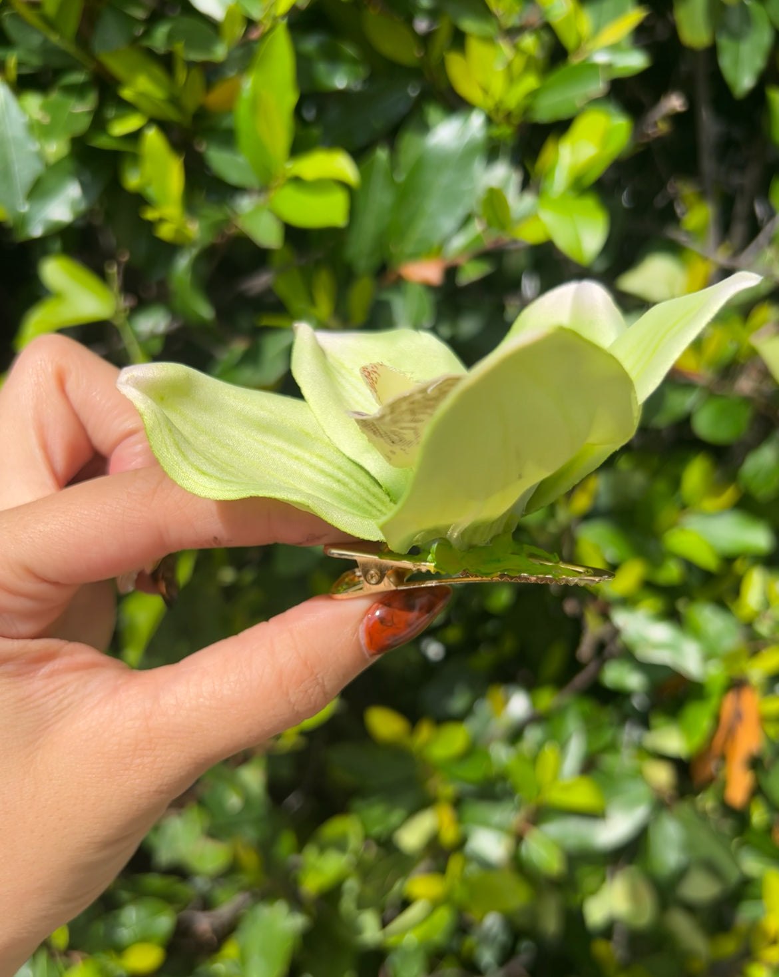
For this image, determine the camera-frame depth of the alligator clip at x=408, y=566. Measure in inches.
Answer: Around 7in.
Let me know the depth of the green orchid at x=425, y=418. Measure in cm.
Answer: Around 16cm.
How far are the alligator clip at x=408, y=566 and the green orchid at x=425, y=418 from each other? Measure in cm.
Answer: Around 3cm.
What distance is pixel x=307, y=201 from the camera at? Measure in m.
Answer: Around 0.23m.
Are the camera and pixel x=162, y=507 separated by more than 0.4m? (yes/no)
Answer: No.
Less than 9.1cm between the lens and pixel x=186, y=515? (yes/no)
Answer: No.
